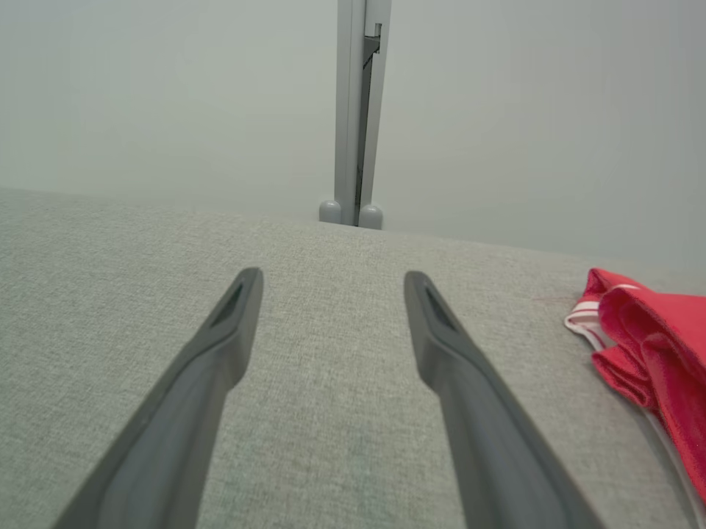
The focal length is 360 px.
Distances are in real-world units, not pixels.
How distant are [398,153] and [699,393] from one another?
0.455 metres

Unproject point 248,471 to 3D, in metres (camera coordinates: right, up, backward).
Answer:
(-0.040, -0.079, -0.136)

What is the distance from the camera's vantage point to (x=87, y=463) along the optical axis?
0.434 ft

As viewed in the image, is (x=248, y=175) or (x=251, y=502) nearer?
(x=251, y=502)

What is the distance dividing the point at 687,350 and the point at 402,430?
12.2cm

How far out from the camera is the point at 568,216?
54.4cm

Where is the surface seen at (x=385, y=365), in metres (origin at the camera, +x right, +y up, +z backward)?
(0.016, -0.051, -0.181)

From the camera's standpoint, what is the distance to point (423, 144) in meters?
0.524

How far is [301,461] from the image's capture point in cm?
14.0

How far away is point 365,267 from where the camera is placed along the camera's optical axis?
0.847ft

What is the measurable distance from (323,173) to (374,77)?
0.161m

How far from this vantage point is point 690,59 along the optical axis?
407 mm

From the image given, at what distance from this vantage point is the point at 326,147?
55.5 cm

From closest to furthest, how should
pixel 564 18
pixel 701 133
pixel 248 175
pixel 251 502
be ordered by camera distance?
pixel 251 502 → pixel 564 18 → pixel 701 133 → pixel 248 175

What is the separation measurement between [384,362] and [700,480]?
129 mm

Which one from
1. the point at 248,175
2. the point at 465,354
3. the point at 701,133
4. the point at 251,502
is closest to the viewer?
the point at 465,354

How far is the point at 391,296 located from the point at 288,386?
91mm

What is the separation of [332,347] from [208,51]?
512 millimetres

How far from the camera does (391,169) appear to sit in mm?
555

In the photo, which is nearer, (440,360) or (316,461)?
(440,360)

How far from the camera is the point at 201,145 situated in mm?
590

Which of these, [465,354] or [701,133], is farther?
[701,133]

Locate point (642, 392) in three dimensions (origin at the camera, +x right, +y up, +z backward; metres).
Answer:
(0.132, -0.059, -0.165)
